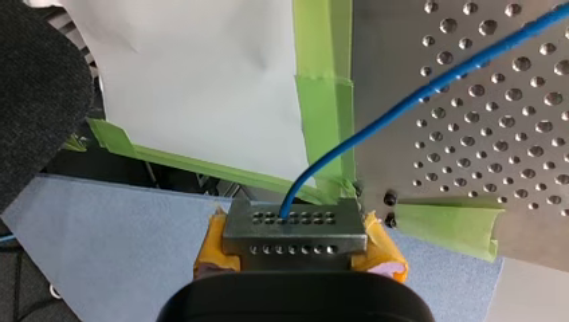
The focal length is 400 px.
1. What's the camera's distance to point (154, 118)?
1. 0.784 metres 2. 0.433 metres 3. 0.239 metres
2
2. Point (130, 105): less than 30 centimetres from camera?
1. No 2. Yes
1
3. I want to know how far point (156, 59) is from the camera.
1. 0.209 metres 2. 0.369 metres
2
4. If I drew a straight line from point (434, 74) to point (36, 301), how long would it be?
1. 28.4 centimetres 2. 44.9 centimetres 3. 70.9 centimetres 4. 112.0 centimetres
3
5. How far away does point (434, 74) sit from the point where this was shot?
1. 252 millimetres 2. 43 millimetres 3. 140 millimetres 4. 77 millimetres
1
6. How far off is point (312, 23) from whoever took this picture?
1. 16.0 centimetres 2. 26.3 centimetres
2
